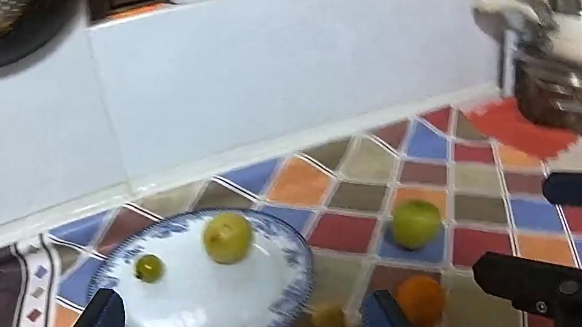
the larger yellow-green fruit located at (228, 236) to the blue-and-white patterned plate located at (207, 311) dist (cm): 7.3
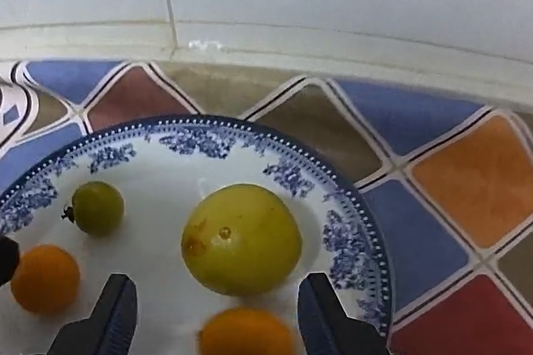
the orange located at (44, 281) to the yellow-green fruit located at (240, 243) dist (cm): 9.1
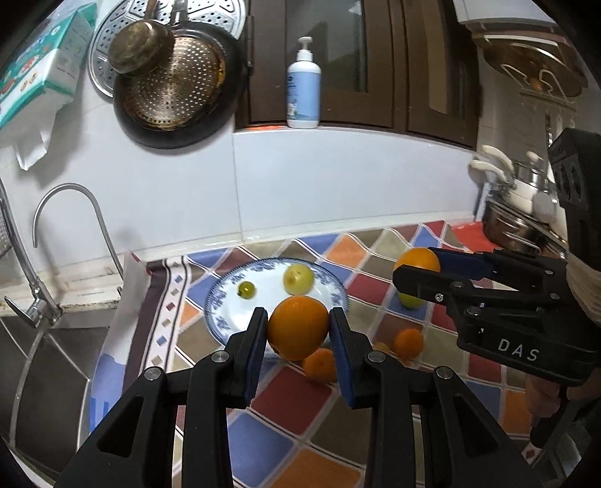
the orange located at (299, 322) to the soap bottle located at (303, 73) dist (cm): 39.5
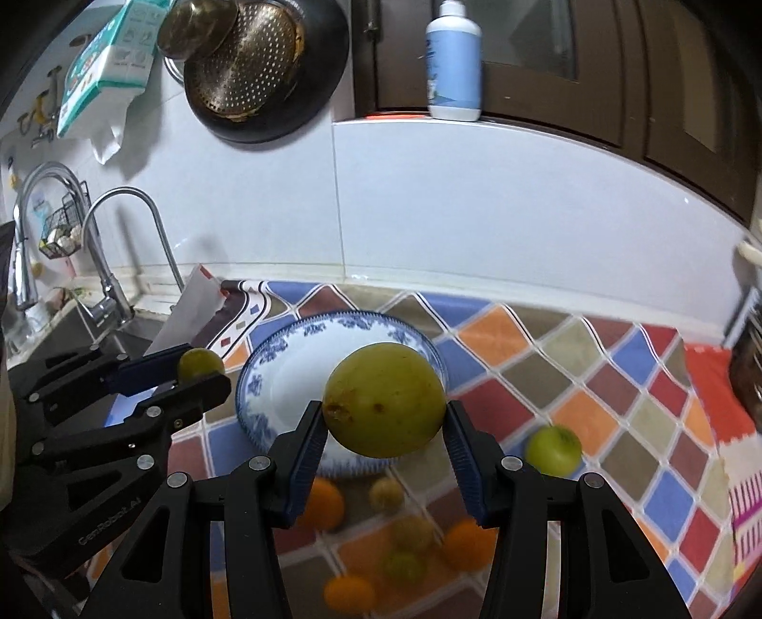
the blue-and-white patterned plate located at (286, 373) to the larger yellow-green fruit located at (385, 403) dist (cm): 23.4
